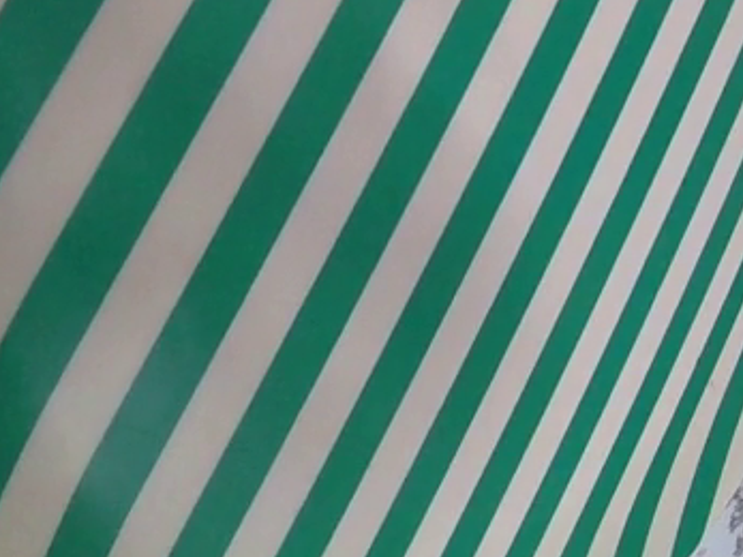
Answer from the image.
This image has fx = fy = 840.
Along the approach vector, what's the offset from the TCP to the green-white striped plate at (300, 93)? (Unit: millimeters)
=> About 47 mm
